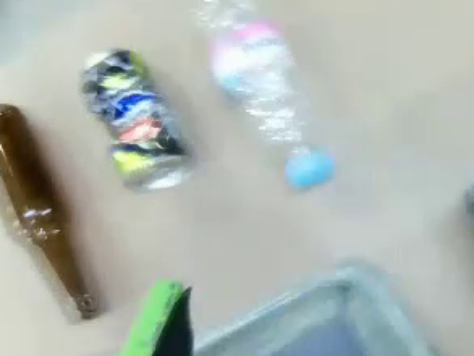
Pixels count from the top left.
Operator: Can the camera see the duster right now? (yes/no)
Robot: No
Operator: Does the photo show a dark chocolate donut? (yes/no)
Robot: No
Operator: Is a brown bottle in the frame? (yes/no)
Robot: Yes
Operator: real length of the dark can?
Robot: 4.7 in
